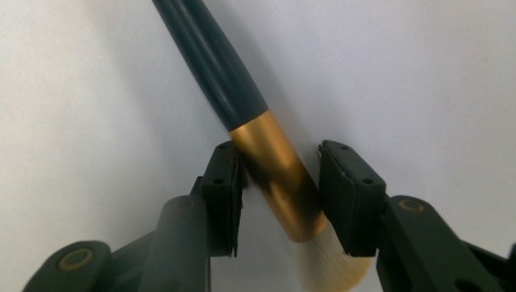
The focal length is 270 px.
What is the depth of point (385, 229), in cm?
6.3
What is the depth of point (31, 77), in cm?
10.1
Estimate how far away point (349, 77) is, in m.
0.10
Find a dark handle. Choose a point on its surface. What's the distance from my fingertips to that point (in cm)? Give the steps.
Where the fingertips would meet: pixel (278, 160), depth ≈ 11.2 cm
Dark handle: pixel (213, 62), depth ≈ 7.5 cm
Forward = object depth - fingertip depth = 7.5 - 11.2 = -3.7 cm
Right of the fingertips ≈ -2.1 cm
Down from the fingertips ≈ -3.0 cm
Total distance = sqrt(forward^2 + right^2 + down^2) = sqrt((-3.7)^2 + (-2.1)^2 + (-3.0)^2) = 5.2 cm
